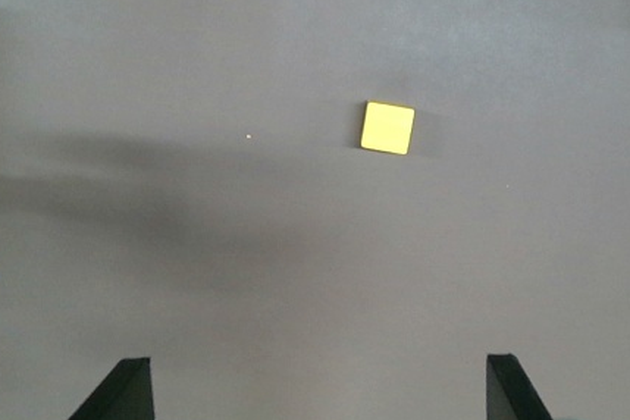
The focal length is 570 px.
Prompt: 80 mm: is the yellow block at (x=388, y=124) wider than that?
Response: no

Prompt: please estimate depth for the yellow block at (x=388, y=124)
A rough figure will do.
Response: Around 60 cm.

